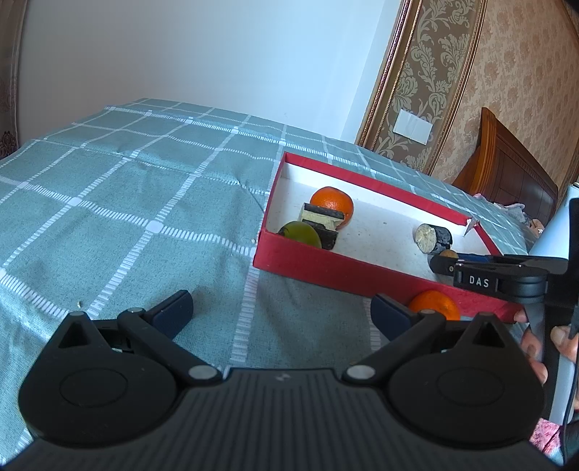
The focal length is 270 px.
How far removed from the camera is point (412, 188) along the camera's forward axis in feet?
1.61

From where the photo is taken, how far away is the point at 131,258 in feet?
0.55

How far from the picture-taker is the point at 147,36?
1.907ft

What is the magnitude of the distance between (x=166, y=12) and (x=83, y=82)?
13.64 inches

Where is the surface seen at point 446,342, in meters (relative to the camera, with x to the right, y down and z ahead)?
(0.063, 0.043, 0.082)

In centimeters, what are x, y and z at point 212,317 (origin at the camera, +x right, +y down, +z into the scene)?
(-4.2, 5.2, 15.1)

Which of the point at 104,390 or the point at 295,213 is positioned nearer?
the point at 104,390

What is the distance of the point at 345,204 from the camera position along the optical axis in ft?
0.82

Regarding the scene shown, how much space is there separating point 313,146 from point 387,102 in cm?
45.0

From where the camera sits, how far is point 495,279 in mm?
148

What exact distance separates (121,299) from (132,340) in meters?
0.08

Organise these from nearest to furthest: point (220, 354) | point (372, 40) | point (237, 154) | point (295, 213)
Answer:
point (220, 354) < point (295, 213) < point (237, 154) < point (372, 40)

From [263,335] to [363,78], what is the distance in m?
0.90

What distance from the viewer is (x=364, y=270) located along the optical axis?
18.2 centimetres

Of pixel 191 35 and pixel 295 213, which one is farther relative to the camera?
pixel 191 35

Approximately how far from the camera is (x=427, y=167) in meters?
0.96

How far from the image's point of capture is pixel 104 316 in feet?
0.41
